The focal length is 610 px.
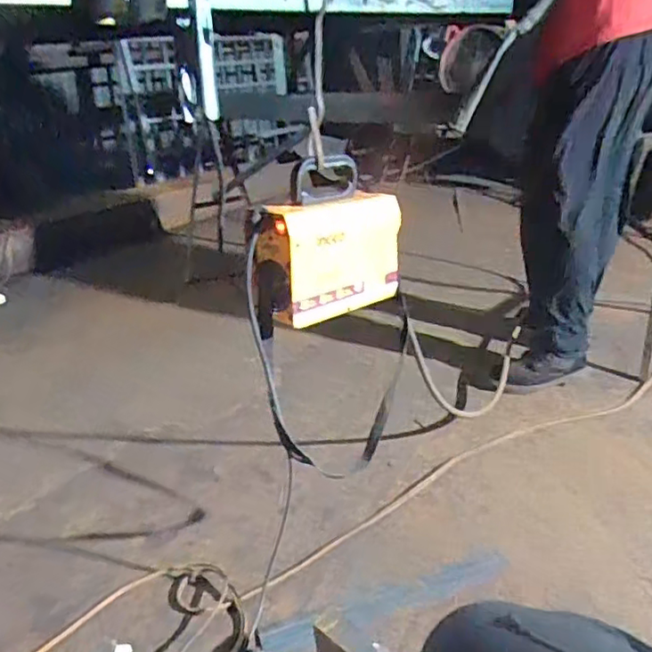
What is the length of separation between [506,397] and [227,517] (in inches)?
32.71

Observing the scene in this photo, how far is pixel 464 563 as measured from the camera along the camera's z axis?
119.6cm

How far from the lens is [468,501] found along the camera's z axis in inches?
53.13

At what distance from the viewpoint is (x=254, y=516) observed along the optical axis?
4.425 feet

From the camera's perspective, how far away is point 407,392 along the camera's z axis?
1770mm

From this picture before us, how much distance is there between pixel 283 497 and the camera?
1393 mm

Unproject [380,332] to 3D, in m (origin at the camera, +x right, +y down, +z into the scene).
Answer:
(0.193, 0.024, 2.168)

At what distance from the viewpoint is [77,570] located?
4.040ft

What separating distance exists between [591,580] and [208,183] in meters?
2.239

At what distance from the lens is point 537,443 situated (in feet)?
5.040

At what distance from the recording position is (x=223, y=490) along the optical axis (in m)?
1.424

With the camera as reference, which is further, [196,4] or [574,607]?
[574,607]

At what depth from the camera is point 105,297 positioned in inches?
97.36

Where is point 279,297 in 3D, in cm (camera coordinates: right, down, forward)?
(-7.3, -4.4, 95.8)

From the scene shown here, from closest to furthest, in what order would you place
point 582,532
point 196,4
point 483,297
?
point 196,4 → point 582,532 → point 483,297

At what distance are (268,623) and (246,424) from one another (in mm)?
663

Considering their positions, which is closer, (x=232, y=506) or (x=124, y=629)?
(x=124, y=629)

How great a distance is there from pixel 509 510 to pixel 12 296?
2136 mm

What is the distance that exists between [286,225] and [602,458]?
1024 millimetres

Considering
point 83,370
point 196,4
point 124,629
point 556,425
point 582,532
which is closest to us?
point 196,4

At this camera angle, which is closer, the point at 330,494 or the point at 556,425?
the point at 330,494

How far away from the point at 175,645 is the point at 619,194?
178.5 centimetres

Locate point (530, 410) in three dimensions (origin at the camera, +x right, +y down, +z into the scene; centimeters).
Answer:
(55.1, 22.7, 165.8)
